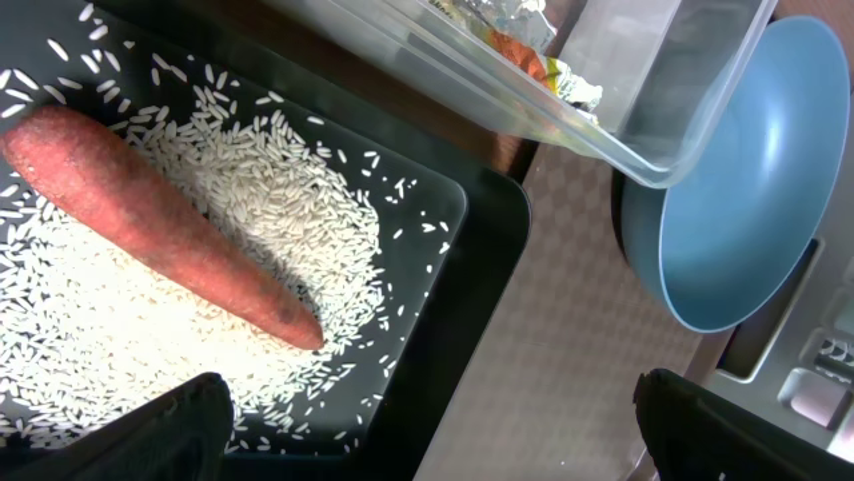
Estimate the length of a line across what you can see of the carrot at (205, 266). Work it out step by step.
Real span ≈ 12.4 cm
Opposite edges: (23, 120), (308, 348)
Apparent span = √((308 − 23)² + (348 − 120)²) = 365 px
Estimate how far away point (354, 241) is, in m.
0.205
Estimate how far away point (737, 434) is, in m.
0.066
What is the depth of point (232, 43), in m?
0.152
